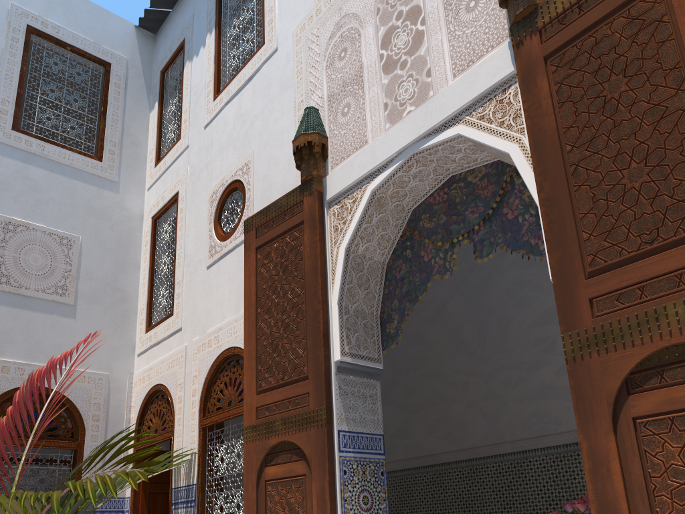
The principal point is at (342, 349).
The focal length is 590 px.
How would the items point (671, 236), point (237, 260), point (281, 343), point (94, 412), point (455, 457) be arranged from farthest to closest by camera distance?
point (455, 457) → point (94, 412) → point (237, 260) → point (281, 343) → point (671, 236)

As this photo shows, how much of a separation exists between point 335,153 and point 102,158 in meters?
2.67

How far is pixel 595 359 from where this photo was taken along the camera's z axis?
1607 millimetres

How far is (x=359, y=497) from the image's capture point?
97.0 inches

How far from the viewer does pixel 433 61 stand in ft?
7.87

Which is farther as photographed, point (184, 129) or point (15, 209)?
point (184, 129)

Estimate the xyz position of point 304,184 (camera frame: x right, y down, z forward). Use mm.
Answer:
(-184, -806, 2860)

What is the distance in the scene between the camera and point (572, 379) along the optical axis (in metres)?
1.65

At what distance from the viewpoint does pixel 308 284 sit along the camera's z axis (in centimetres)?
270

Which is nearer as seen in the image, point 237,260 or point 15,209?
point 237,260

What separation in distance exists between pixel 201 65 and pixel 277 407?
2993 mm

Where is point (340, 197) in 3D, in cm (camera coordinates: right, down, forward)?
(-1, -71, 273)

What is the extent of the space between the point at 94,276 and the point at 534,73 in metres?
3.48

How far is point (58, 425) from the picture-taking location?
12.9 feet

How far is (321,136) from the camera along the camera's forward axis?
287cm

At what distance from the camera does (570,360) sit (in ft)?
5.45

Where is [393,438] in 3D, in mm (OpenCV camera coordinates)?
(467, 818, 5423)

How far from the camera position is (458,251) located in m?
5.19

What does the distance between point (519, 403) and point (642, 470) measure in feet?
10.0

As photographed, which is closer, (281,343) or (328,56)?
(281,343)

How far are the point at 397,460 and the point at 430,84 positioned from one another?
361cm

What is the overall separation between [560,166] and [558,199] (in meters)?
0.11

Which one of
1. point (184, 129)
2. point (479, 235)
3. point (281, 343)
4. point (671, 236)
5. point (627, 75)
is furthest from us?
point (184, 129)
